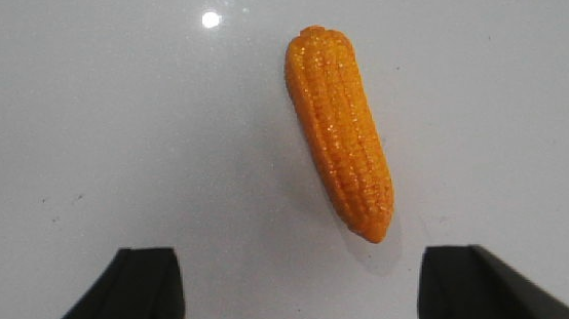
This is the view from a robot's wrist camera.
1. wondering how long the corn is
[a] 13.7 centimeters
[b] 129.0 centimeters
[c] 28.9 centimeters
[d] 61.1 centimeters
[a]
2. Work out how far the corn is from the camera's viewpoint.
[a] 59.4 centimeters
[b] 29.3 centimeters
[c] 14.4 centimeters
[b]
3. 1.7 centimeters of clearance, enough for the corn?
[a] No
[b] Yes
[a]
